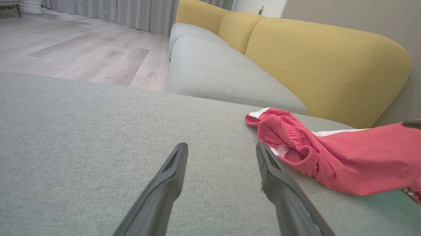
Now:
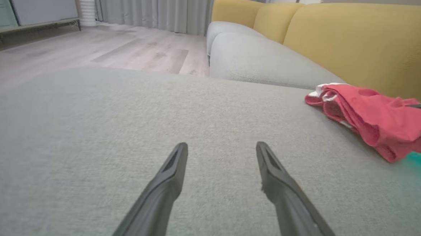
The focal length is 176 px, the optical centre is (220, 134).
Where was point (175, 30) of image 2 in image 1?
[137, 27]
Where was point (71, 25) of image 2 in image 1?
[9, 10]
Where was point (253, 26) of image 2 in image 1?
[217, 32]
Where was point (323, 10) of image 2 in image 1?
[281, 26]
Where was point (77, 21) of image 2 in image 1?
[16, 6]
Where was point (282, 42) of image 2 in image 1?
[244, 52]
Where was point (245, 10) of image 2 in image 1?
[210, 16]
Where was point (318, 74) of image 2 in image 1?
[273, 89]
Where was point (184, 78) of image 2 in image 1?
[118, 93]
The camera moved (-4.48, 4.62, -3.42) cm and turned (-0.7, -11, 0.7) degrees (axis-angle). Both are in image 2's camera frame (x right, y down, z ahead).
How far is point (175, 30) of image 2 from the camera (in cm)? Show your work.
In image 1: (137, 27)
Lens distortion: small
Without the rotation = (137, 27) rotated by (0.7, 11, -0.7) degrees = (174, 32)
Disparity in y = 32 - 30 = 2 px, too small to triangulate
Depth: about 327.9 cm
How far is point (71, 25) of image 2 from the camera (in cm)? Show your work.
In image 1: (9, 10)
Lens distortion: too large to triangulate
Depth: about 235.3 cm
